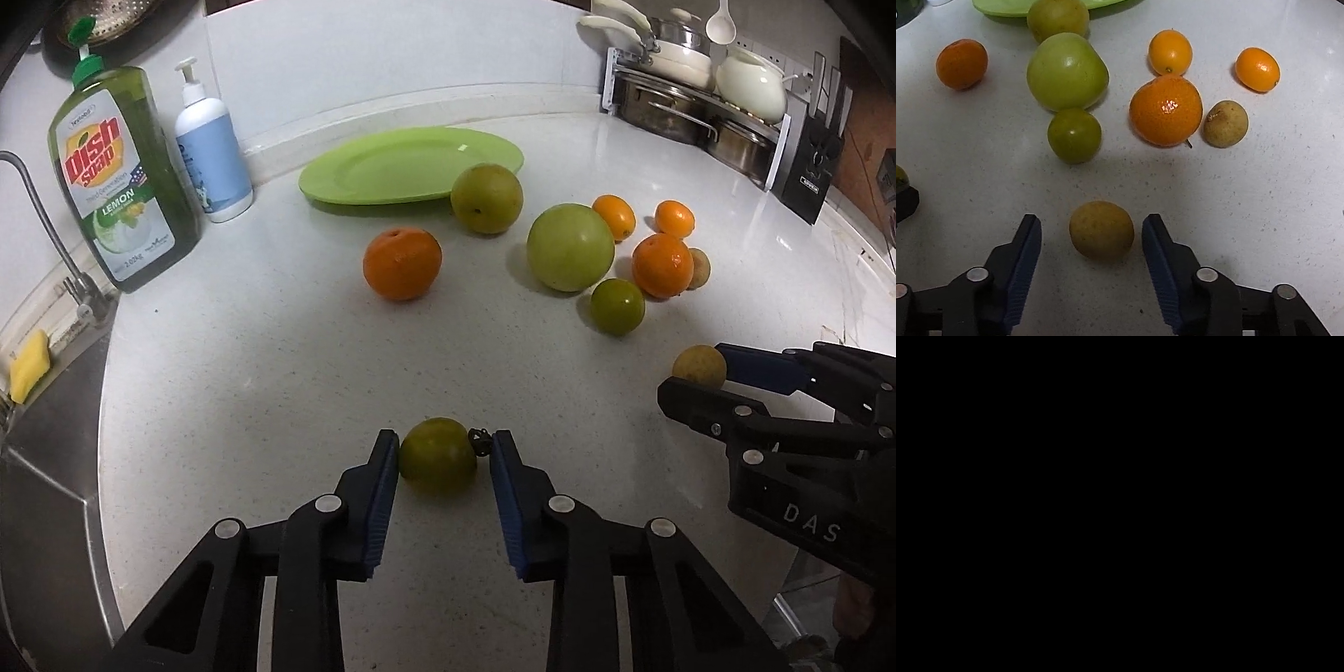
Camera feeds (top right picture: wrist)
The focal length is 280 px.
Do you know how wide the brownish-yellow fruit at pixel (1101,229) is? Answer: 2.9 centimeters
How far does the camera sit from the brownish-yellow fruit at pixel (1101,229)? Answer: 11.0 centimeters
